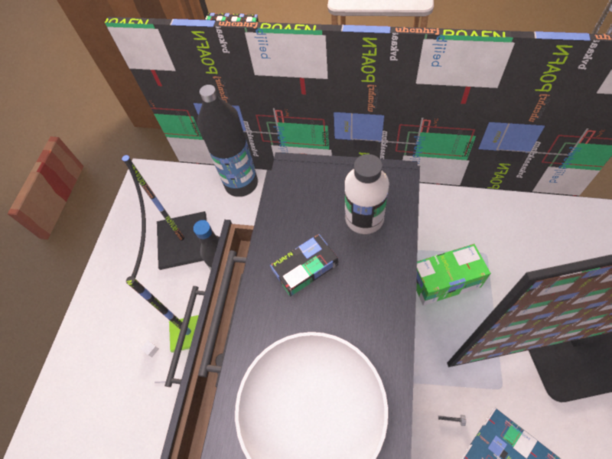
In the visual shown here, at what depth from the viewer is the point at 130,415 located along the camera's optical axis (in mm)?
879

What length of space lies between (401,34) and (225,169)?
47.9cm

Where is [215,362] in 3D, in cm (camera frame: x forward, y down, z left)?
(73.9, 22.1, 15.1)

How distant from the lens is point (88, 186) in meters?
2.106

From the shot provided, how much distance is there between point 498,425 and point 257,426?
55.9 cm

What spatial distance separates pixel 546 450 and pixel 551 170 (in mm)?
764

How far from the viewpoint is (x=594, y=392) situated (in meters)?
0.822

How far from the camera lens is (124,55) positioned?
112.3 cm

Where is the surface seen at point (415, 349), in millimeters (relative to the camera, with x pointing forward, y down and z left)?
(895, 243, -221)

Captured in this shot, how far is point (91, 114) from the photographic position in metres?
2.336

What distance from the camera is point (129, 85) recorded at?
1997mm

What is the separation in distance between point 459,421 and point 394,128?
0.732m

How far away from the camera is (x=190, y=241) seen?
3.422 feet

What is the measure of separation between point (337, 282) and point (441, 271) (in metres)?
0.425

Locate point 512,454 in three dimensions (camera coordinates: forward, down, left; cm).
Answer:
(78.3, 39.6, -36.5)

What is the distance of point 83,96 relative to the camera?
2406 mm

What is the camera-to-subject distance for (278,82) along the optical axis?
111.7cm

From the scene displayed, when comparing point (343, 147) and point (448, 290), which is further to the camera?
point (343, 147)

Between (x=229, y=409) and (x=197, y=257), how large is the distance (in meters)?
0.584

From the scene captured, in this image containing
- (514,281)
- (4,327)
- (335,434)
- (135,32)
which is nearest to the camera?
(335,434)

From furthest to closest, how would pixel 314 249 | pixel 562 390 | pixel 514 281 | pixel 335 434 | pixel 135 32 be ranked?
pixel 135 32, pixel 514 281, pixel 562 390, pixel 314 249, pixel 335 434

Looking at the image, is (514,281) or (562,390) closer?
(562,390)

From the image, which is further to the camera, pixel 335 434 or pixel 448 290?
pixel 448 290
